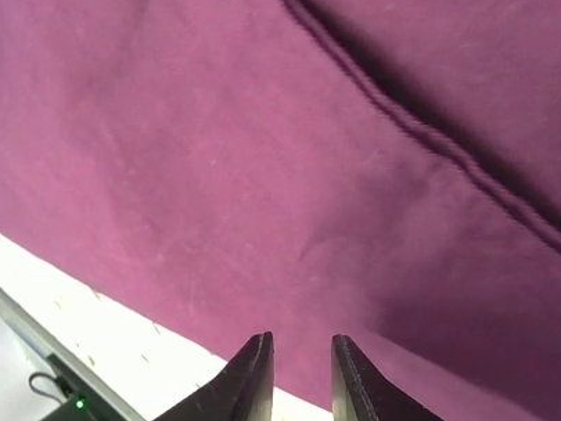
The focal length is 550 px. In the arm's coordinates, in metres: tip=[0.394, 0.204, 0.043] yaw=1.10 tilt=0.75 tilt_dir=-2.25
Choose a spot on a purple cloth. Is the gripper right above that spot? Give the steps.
Purple cloth: at (453, 155)
Spot straight below the gripper: (363, 292)
Error right in the picture ≈ 0.022 m
Error up in the picture ≈ 0.056 m
Picture right, in the arm's axes = (cos(yaw), sin(yaw)) = (cos(1.10), sin(1.10)) = (0.454, 0.891)
Picture up, in the arm's axes = (-sin(yaw), cos(yaw)) = (-0.891, 0.454)
Move = error right × picture right + error up × picture up = 0.022 × (0.454, 0.891) + 0.056 × (-0.891, 0.454) = (-0.040, 0.045) m
Target = tip + move = (0.394, 0.204) + (-0.040, 0.045) = (0.354, 0.249) m
Distance to move = √((-0.040)² + 0.045²) = 0.060 m
Lined up (within 0.02 m)? 0.060 ≥ 0.02, so no
